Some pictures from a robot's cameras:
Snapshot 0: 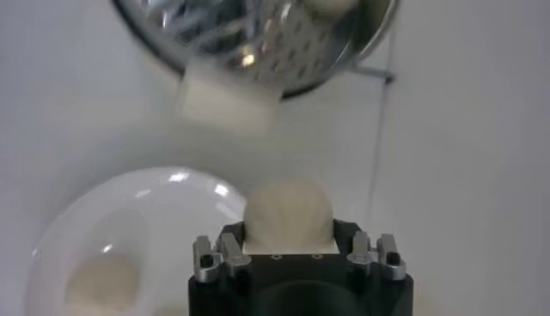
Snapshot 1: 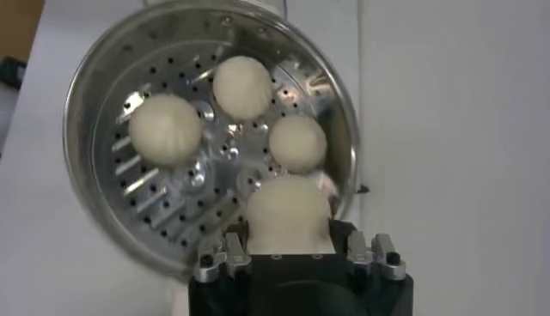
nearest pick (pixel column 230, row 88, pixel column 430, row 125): Pixel column 230, row 88
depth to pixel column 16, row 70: 1.03m
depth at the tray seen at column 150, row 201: 0.30m
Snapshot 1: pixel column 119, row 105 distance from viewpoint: 0.31m
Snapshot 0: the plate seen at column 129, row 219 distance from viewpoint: 0.38m
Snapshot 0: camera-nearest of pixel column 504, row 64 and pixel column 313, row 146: Pixel column 313, row 146
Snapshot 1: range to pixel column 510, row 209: 0.71m
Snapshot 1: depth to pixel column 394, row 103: 0.63m
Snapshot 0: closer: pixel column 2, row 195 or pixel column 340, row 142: Pixel column 2, row 195
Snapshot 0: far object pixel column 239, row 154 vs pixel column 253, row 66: Pixel column 239, row 154
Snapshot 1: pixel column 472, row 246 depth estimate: 0.64m
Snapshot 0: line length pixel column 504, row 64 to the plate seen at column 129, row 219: 0.80m
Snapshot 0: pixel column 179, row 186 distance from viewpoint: 0.39m
